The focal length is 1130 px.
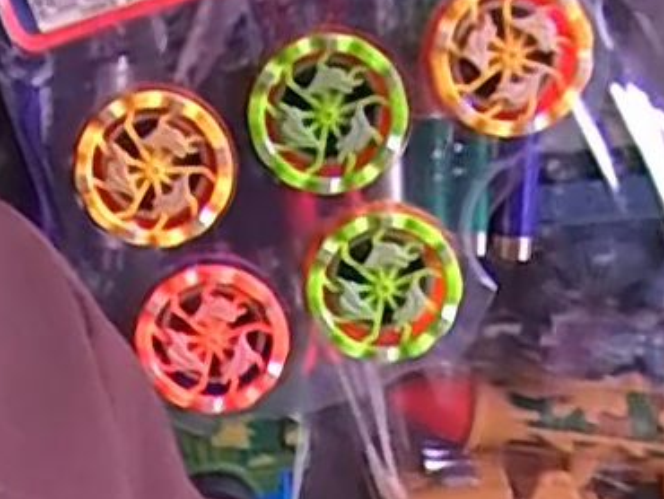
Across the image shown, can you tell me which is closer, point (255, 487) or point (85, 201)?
point (85, 201)

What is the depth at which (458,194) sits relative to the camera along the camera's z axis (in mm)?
333

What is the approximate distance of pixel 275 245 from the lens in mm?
337

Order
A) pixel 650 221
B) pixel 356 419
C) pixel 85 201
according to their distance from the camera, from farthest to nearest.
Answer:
pixel 356 419 > pixel 650 221 > pixel 85 201

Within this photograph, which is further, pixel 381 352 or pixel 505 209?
pixel 505 209

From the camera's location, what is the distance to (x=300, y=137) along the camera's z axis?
29.8cm

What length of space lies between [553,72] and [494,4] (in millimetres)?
23

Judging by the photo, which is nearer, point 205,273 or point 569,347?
point 205,273

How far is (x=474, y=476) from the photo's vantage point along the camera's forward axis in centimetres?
40.0

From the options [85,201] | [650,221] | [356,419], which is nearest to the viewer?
[85,201]

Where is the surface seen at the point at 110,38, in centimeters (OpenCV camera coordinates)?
(-6.3, -6.0, 31.9)

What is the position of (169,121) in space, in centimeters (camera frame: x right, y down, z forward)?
(-4.3, -3.4, 29.9)

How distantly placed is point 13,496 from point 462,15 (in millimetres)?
176

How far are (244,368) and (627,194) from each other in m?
0.128

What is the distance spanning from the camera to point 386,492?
389mm

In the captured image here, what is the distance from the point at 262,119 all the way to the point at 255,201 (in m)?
0.034

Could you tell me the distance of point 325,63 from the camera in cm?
29.7

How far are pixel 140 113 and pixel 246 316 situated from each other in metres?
0.062

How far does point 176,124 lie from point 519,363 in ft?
0.492

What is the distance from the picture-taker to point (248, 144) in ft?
1.011

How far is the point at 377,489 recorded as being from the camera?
0.389m

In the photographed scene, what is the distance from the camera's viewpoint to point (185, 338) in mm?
311

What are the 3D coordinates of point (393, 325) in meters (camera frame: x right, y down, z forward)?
(0.017, 0.021, 0.312)
